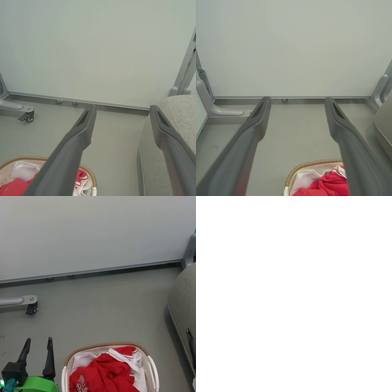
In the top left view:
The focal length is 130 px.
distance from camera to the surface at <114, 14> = 53.3cm
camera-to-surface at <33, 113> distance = 75.7cm
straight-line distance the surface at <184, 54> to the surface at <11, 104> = 88.7cm
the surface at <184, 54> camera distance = 55.6cm
